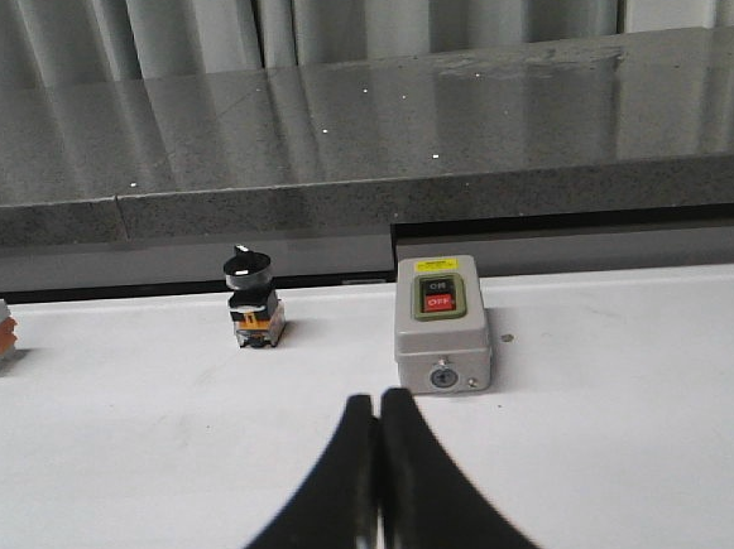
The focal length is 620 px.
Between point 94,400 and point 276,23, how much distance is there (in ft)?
2.578

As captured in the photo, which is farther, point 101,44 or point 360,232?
point 101,44

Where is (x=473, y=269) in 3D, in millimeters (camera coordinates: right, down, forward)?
(74, -4, 432)

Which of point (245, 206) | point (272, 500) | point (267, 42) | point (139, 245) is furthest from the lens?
point (267, 42)

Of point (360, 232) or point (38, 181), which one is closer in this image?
point (360, 232)

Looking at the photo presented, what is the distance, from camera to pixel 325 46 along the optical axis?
1.069 meters

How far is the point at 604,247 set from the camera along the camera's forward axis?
1.662 ft

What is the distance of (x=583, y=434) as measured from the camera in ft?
1.153

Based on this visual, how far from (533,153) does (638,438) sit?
9.75 inches

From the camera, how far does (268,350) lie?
46.4 cm

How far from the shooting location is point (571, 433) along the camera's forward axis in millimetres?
353

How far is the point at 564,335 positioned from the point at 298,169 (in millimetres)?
256

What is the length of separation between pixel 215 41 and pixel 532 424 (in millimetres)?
920

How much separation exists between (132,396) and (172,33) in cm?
84.0

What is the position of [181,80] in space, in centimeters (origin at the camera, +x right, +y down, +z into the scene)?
(-30.1, -31.5, 101.4)

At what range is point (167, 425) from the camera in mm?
400

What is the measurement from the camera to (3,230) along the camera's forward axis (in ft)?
1.755

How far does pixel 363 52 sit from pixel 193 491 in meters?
0.918

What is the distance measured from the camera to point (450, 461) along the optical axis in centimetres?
8.5

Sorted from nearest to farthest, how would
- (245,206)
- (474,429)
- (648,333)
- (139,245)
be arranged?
1. (474,429)
2. (648,333)
3. (245,206)
4. (139,245)

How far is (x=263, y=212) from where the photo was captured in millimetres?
507

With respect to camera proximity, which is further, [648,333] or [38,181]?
[38,181]

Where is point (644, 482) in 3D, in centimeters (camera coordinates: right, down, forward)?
(14.1, 10.6, 31.8)
